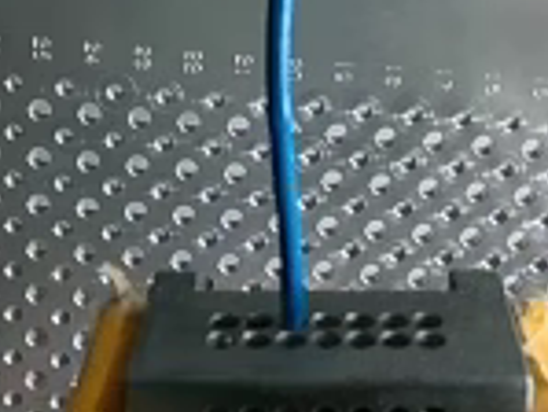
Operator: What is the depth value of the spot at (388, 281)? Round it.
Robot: 0.47 m
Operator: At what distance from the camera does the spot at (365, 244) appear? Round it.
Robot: 0.46 m
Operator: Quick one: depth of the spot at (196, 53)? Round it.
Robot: 0.44 m
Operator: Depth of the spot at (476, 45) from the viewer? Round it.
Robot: 0.43 m
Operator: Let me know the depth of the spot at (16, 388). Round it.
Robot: 0.49 m
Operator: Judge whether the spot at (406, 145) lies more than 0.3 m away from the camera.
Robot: yes
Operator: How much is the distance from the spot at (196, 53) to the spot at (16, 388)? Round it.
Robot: 0.17 m
